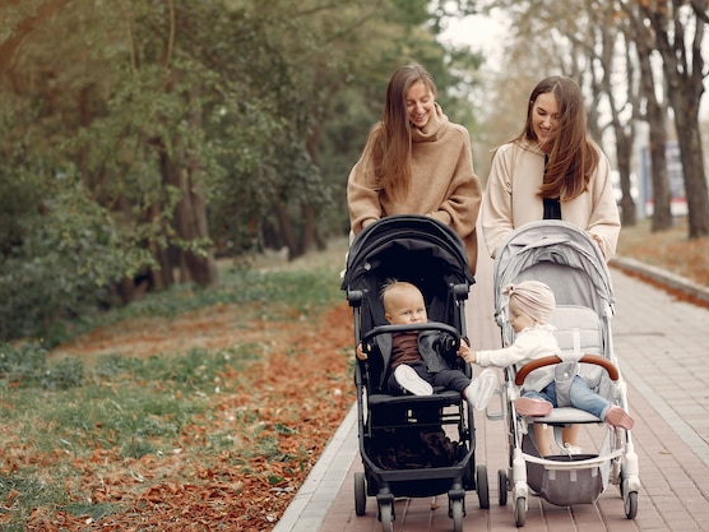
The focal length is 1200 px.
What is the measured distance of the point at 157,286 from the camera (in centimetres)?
3237

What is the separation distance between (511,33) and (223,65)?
2509 centimetres

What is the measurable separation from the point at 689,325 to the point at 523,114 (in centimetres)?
5275

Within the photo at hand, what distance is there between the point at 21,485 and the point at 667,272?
15.9 meters

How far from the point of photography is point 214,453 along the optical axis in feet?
28.5

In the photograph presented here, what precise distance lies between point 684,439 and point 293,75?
1336cm

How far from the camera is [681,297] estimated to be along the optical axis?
18.3 meters

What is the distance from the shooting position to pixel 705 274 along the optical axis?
1983 cm

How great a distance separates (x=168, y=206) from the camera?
18171mm

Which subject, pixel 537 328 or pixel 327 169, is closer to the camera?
pixel 537 328

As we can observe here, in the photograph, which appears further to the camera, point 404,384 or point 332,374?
point 332,374

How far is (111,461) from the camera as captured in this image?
8495mm

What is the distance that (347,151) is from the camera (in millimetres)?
41942

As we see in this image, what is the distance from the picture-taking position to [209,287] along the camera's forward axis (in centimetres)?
2669

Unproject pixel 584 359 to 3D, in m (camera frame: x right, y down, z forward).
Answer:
(1.14, 0.46, 5.97)

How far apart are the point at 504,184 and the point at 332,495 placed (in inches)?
80.6

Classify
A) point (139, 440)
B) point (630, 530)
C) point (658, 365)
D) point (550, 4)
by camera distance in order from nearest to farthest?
point (630, 530), point (139, 440), point (658, 365), point (550, 4)

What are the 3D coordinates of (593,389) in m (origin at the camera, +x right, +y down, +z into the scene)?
(1.27, 0.66, 6.36)

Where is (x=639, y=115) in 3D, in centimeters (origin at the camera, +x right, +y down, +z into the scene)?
(817, -431, 3438)

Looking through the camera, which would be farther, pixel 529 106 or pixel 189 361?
pixel 189 361

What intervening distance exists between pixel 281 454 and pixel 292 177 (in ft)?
41.6

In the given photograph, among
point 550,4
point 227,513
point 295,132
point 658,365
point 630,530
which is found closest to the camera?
point 630,530

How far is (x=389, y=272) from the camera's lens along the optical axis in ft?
21.5
